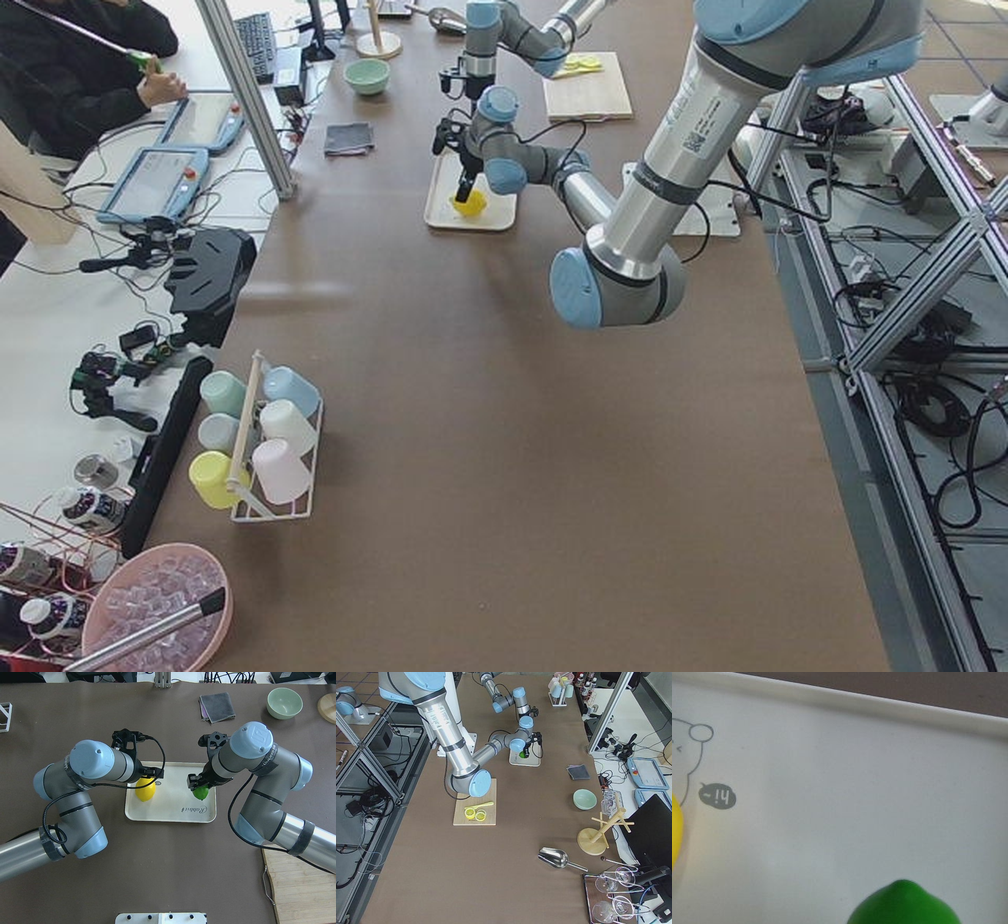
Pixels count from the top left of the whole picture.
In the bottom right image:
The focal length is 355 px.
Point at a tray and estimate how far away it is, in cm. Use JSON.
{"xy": [858, 803], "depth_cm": 21.1}
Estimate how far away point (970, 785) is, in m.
0.198
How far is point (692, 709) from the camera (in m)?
0.245
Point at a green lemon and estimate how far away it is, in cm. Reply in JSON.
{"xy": [905, 913], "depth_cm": 12.9}
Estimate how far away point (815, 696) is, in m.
0.220
